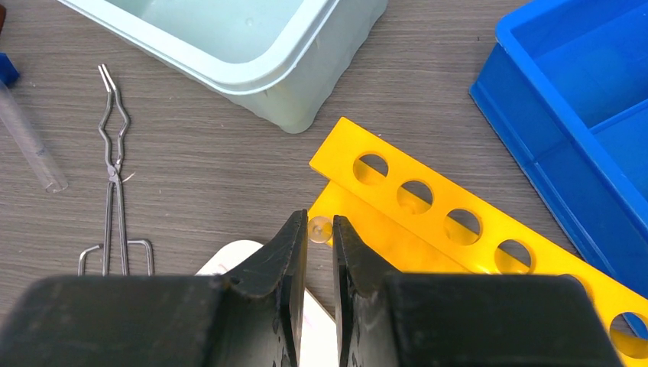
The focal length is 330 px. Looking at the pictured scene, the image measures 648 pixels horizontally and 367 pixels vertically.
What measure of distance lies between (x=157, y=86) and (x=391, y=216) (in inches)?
11.66

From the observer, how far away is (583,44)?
0.292 metres

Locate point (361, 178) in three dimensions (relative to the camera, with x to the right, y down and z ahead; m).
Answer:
(0.023, -0.004, 0.210)

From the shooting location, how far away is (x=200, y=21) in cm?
35.6

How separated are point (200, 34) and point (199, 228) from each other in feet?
0.684

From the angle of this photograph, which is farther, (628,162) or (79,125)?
(79,125)

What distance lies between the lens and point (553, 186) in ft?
0.825

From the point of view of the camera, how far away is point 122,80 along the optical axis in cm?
35.9

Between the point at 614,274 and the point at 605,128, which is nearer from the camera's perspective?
the point at 614,274

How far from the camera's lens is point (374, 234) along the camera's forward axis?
26.0 centimetres

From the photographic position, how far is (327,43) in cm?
21.9

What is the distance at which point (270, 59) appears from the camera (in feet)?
0.552

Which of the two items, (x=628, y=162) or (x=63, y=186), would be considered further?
(x=63, y=186)

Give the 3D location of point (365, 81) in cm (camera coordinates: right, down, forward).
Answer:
(3.8, -9.9, 31.8)

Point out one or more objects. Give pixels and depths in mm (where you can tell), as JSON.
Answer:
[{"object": "small clear tube", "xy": [320, 228]}, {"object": "blue divided tray", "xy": [581, 100], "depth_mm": 283}, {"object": "teal bin", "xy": [229, 37], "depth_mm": 346}, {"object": "yellow holed rack", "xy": [429, 207]}]

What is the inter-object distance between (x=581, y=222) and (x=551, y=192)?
0.094 ft

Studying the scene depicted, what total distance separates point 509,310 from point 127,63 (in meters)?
0.434

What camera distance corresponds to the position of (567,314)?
1.26 inches
